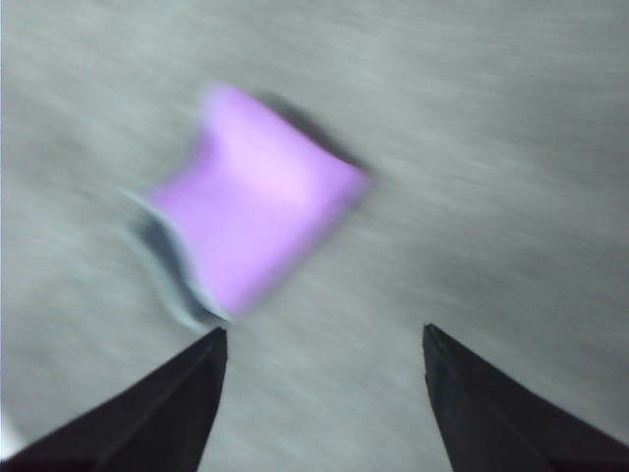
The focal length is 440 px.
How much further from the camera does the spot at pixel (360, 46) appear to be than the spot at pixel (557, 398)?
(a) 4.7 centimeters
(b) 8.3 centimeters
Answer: b
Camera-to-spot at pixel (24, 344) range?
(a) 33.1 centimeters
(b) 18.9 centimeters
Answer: a
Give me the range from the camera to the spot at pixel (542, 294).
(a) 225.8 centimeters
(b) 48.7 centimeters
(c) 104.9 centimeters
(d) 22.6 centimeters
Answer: d
